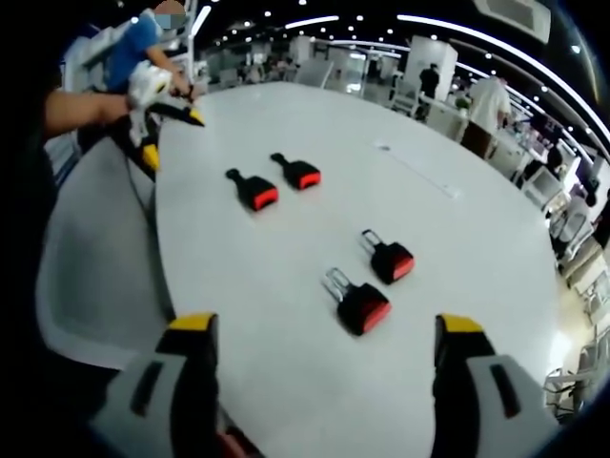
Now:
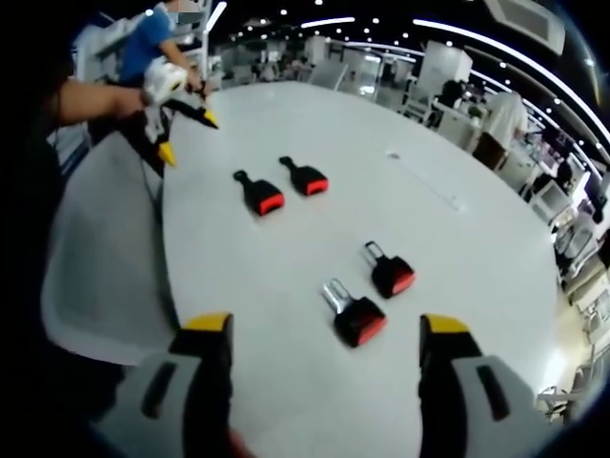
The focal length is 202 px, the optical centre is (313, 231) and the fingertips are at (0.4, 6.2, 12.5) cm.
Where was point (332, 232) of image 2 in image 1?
[328, 222]
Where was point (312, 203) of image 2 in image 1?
[306, 196]
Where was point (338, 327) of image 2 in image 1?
[342, 316]
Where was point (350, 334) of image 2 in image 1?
[354, 322]
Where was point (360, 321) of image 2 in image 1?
[364, 308]
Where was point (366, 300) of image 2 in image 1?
[367, 286]
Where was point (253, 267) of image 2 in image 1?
[249, 262]
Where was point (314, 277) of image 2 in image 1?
[312, 267]
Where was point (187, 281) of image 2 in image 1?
[182, 280]
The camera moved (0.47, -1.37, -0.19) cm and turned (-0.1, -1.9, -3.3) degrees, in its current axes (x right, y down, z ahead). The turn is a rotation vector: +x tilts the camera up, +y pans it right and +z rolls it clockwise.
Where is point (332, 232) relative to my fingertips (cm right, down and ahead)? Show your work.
Match in image 1: (328, 222)
Lens distortion: small
Corrected for the turn = (328, 222) rotated by (0.1, 1.9, 3.3) degrees = (335, 223)
Shift in y = 223 - 232 = -9 px, too small to triangulate
Depth ≈ 32.8 cm
Right of the camera = (x - centre x) · depth / focal length = (332 - 313) · 32.8 / 202 = 3.1 cm
Down from the camera = (y - centre y) · depth / focal length = (232 - 231) · 32.8 / 202 = 0.2 cm
Offset = (right, down, depth) - fingertips = (3.1, 0.2, 32.8) - (0.4, 6.2, 12.5) = (2.7, -6.0, 20.3) cm
Between the fingers? no
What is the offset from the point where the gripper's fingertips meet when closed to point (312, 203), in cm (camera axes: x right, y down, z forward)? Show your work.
Match in image 1: (306, 196)
Lens distortion: small
Corrected for the turn = (306, 196) rotated by (0.1, 1.9, 3.3) degrees = (315, 196)
Shift in y = 196 - 203 = -7 px, too small to triangulate
Depth ≈ 36.9 cm
Right of the camera = (x - centre x) · depth / focal length = (312 - 313) · 36.9 / 202 = -0.2 cm
Down from the camera = (y - centre y) · depth / focal length = (203 - 231) · 36.9 / 202 = -5.1 cm
Offset = (right, down, depth) - fingertips = (-0.2, -5.1, 36.9) - (0.4, 6.2, 12.5) = (-0.6, -11.3, 24.4) cm
Between the fingers? no
